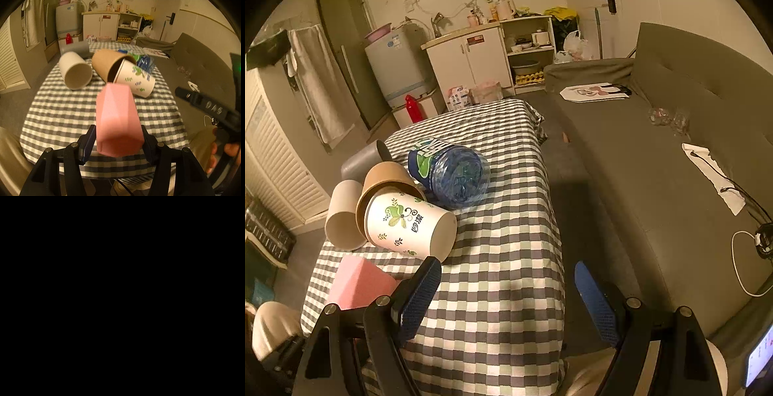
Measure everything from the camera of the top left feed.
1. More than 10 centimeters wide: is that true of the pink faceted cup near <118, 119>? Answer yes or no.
no
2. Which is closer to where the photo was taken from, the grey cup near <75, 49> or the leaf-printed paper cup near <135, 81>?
the leaf-printed paper cup
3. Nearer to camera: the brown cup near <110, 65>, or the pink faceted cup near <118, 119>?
the pink faceted cup
